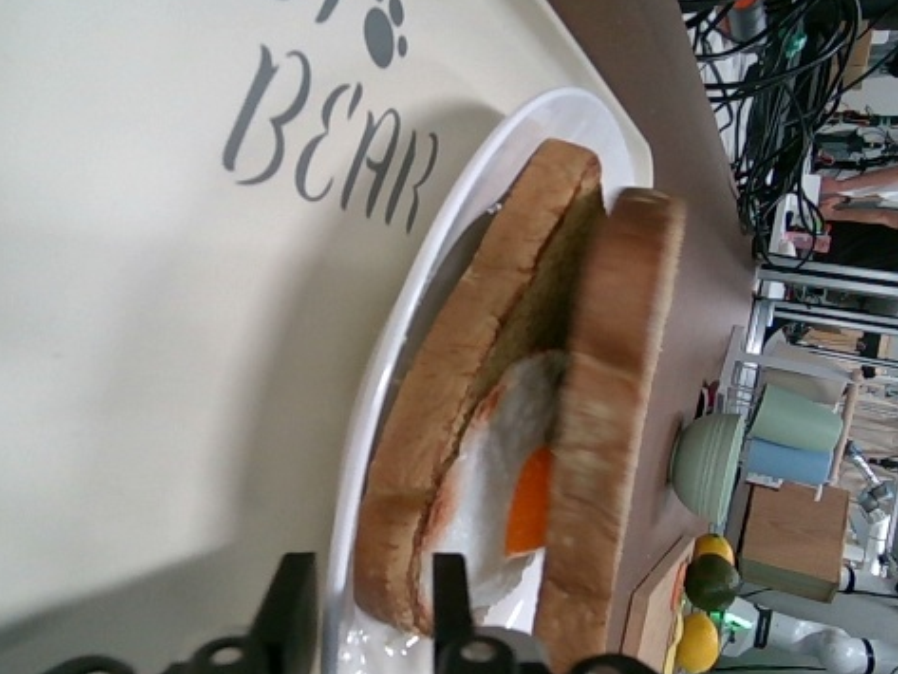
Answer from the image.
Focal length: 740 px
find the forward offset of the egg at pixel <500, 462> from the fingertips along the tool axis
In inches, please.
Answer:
Approx. 1.4 in.
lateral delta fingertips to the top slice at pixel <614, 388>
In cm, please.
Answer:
Right 5.4 cm.
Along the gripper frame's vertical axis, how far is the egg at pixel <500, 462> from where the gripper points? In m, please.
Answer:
Up 0.020 m.
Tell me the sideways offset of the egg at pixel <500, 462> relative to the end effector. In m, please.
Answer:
Right 0.032 m.
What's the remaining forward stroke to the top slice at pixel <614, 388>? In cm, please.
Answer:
Approx. 0.7 cm.
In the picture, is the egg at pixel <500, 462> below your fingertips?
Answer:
No.
